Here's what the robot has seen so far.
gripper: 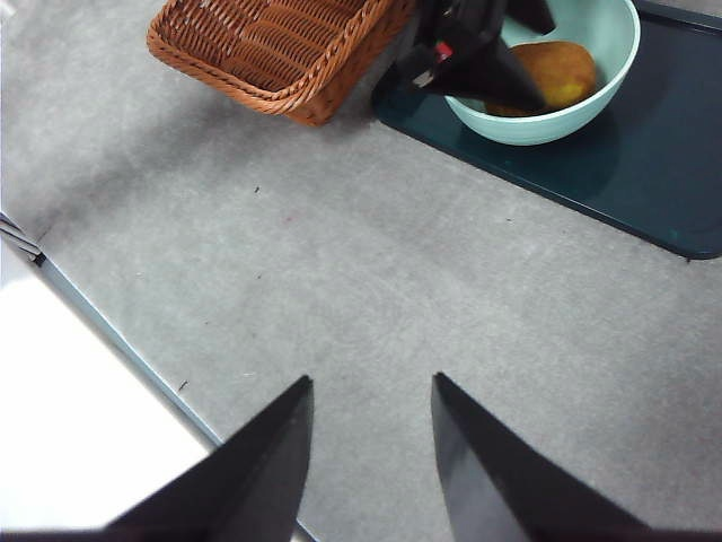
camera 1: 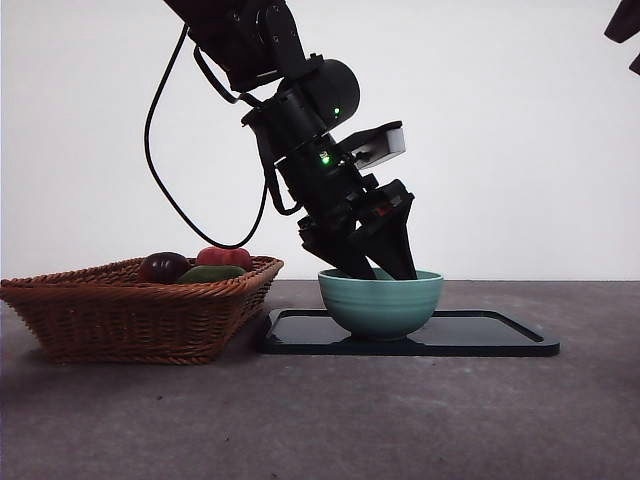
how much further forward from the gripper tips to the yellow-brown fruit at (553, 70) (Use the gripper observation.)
around 9.1 inches
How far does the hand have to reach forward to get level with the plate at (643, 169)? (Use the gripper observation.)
around 8.3 inches
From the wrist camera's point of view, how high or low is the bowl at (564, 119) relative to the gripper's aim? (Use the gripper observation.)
up: 1.8 inches
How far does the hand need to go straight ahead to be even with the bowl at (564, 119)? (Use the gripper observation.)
around 7.8 inches
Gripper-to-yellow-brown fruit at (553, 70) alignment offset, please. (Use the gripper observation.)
right: 4.4 inches / up: 2.9 inches
